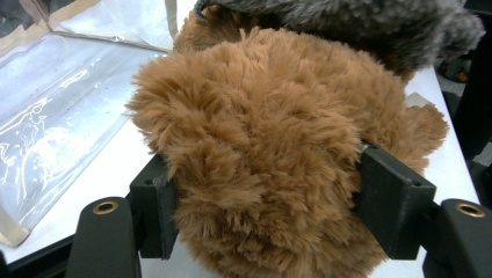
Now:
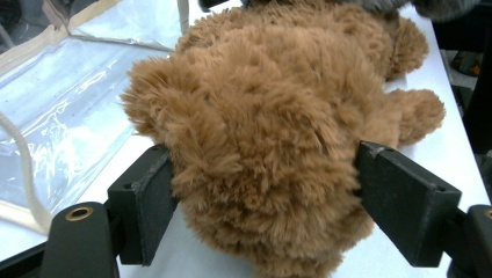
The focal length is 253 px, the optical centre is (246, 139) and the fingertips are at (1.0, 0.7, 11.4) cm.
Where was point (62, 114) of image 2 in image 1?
[38, 114]
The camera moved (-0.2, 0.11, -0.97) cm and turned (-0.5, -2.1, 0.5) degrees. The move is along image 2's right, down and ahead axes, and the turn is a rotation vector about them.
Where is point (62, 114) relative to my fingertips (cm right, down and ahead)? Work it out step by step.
Match in image 1: (38, 114)
Lens distortion: small
Without the rotation = (38, 114) rotated by (0.5, 2.1, -0.5) degrees = (53, 114)
Parallax in x = 53 − 62 = -9 px, too small to triangulate
Depth ≈ 25.8 cm
Right of the camera ≈ -19.0 cm
Down from the camera ≈ -2.6 cm
Offset = (right, down, depth) − fingertips = (-19.0, -2.6, 25.8) − (1.0, 0.7, 11.4) = (-20.0, -3.3, 14.4) cm
Would closing now pinch that exact spot? no
